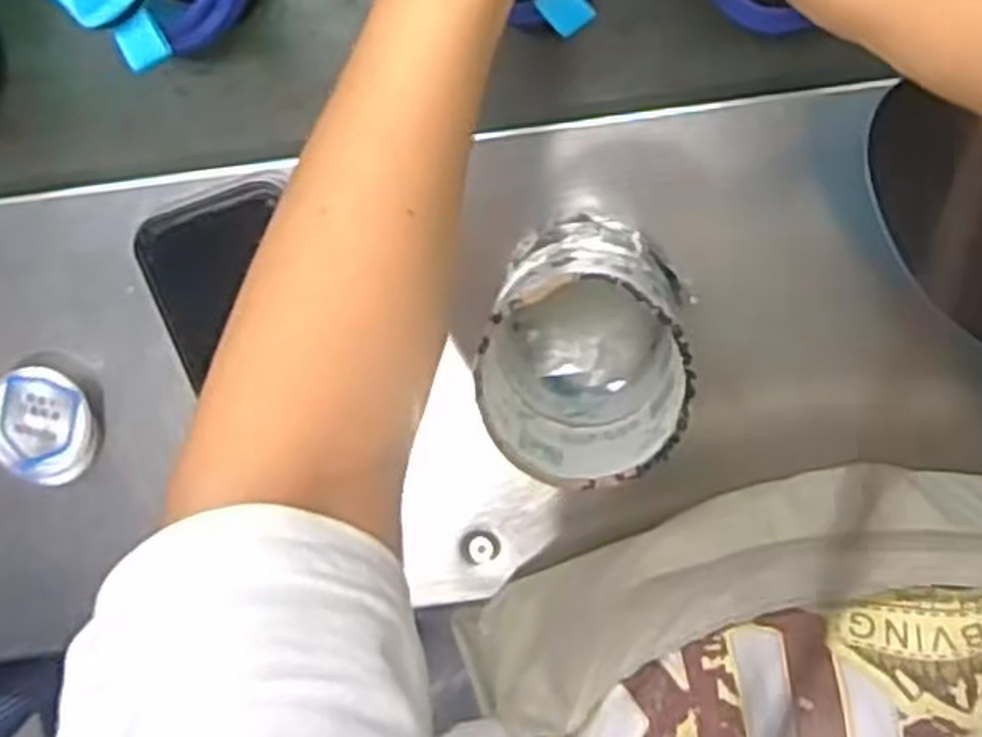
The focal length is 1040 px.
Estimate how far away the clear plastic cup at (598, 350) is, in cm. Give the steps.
Edge pixels: (584, 212), (584, 489)
True size: about 11.9 cm
Size in pixels = 489 - 212 = 277 px
Depth = focal length * true size / size in pixels = 1040 * 11.9 / 277 = 44.7 cm
